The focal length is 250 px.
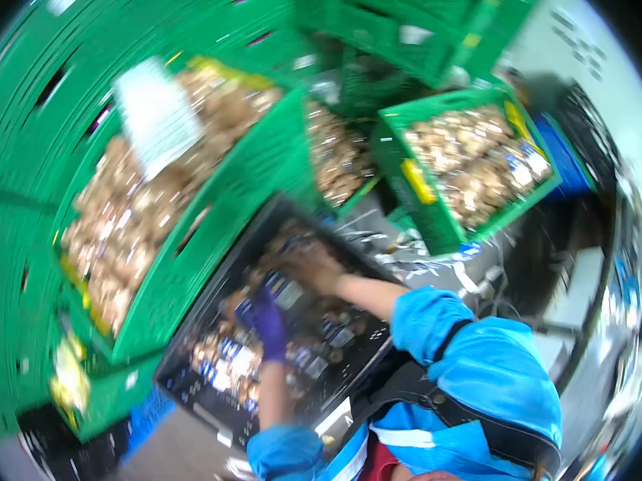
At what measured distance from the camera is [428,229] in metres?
0.611

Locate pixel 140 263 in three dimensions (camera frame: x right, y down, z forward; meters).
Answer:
(-0.296, 0.033, 0.328)

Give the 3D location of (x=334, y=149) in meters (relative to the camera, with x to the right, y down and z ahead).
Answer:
(0.060, -0.383, 0.989)

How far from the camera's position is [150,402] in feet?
3.406

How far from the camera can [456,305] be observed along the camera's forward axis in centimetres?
30.2

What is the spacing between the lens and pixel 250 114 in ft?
1.170

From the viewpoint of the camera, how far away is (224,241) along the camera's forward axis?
462 mm

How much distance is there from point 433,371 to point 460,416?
0.067 m

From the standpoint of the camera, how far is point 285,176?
0.512 m

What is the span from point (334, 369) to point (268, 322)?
0.771 feet

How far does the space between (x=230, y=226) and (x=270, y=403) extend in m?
0.346

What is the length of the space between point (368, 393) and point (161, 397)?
1.312 metres

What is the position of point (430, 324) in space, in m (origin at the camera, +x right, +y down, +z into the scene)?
(0.142, 0.106, 0.284)

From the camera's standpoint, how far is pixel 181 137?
0.337m

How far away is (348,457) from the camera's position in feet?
0.614

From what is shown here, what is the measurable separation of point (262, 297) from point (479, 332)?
18.00 inches

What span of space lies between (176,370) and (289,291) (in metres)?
0.407

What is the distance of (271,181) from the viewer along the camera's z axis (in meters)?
0.478
